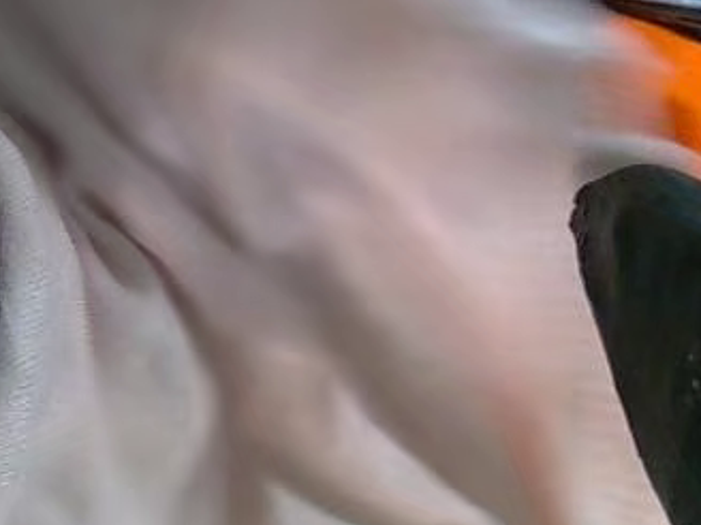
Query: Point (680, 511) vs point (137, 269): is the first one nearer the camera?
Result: Yep
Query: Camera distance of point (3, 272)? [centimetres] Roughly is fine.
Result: About 8 cm
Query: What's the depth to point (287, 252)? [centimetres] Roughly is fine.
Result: About 13 cm
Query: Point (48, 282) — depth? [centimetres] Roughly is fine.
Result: About 9 cm
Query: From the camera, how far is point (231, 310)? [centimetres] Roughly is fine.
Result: About 13 cm
